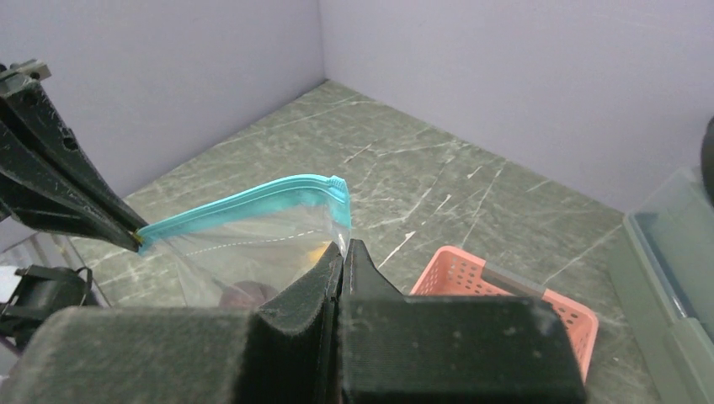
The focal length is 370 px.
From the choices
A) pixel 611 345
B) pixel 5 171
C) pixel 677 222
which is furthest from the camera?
pixel 611 345

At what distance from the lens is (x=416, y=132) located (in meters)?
0.83

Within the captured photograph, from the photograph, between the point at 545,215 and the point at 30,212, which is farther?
the point at 545,215

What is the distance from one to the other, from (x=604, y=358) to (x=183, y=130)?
865mm

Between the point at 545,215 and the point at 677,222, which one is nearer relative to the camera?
the point at 677,222

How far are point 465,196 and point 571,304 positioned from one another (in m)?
0.29

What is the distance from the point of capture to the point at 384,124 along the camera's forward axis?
863 mm

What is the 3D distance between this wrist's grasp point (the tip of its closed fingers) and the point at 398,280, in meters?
0.45

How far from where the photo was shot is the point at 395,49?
815 mm

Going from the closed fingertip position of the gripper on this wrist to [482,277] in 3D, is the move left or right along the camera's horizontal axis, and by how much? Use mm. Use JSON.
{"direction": "right", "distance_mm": 171}

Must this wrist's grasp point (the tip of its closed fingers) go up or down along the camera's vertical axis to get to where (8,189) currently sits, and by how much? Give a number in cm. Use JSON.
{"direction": "up", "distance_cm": 2.5}

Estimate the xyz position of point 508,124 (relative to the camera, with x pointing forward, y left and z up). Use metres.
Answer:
(0.718, -0.287, 0.150)

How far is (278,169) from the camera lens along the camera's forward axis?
0.78 metres

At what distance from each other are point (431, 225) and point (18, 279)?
1.897 feet

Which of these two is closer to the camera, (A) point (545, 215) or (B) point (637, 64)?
(B) point (637, 64)

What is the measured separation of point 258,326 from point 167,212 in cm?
77.0

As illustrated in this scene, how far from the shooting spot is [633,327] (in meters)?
0.49

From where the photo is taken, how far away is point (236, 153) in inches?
32.31

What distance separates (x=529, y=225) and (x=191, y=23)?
2.432 ft

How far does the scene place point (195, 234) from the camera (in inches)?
9.76

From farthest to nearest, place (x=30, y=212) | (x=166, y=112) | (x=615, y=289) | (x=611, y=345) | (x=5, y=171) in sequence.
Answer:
(x=166, y=112), (x=615, y=289), (x=611, y=345), (x=30, y=212), (x=5, y=171)

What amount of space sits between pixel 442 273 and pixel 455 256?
0.04 metres

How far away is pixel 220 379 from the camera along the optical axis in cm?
3.0

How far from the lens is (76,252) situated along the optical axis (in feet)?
2.14

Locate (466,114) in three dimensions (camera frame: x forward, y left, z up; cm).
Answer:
(77.7, -22.0, 18.2)

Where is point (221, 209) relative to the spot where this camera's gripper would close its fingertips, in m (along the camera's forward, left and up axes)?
(0.076, 0.082, 0.013)

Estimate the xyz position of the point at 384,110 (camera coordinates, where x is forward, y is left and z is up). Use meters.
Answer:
(0.903, -0.051, 0.221)
